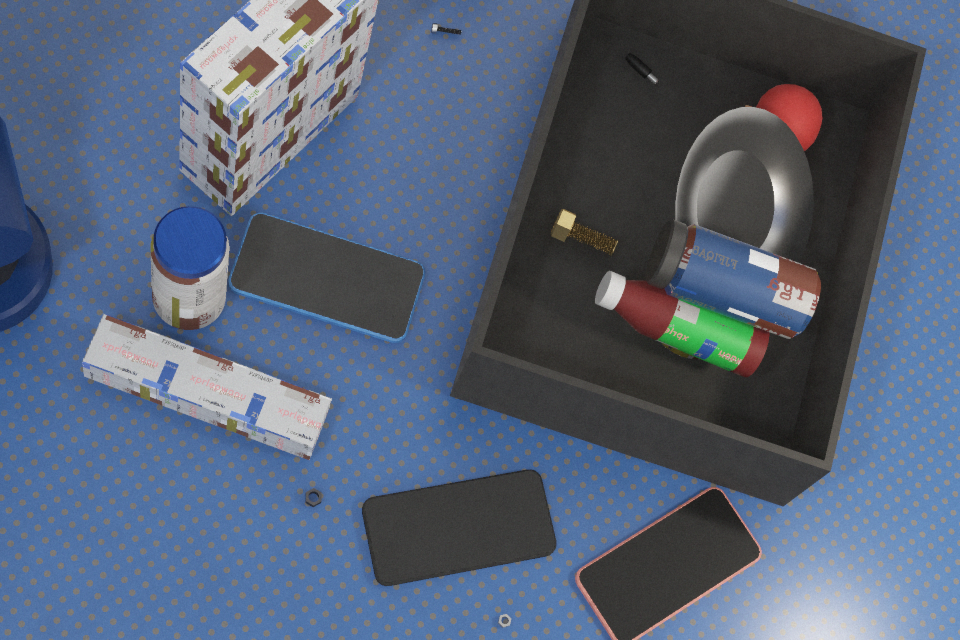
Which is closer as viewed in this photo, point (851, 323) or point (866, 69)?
point (851, 323)

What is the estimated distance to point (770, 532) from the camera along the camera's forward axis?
153.1 centimetres

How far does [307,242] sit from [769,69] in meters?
0.461

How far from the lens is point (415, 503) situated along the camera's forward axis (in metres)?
1.482

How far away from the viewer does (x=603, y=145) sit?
1.624 m

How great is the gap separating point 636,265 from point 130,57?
1.574ft

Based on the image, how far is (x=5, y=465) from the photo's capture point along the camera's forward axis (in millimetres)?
1448

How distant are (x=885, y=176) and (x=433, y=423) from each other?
438 mm

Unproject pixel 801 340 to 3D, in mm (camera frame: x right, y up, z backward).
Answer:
(283, -18, -1591)

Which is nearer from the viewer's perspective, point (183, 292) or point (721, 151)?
point (183, 292)

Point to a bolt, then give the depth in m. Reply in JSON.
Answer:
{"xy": [584, 234], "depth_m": 1.573}

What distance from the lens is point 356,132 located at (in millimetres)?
1593

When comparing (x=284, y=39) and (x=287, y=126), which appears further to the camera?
(x=287, y=126)

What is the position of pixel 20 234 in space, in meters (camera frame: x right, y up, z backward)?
(-0.338, 0.063, -1.331)

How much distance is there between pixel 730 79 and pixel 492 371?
41.1 cm

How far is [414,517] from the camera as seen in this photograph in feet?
4.850

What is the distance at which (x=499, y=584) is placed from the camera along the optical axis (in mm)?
1479

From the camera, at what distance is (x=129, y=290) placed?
1512mm
